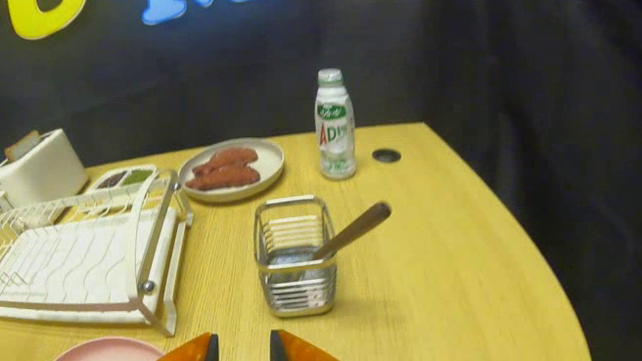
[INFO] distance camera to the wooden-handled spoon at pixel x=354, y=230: 9 inches
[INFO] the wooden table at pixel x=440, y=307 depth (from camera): 11 inches
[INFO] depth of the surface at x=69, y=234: 17 inches
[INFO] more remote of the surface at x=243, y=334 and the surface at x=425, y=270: the surface at x=425, y=270
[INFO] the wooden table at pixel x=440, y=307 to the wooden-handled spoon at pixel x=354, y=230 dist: 6 inches
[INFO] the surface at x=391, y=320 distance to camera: 11 inches
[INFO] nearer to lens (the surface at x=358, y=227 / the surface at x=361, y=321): the surface at x=358, y=227
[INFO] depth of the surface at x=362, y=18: 24 inches
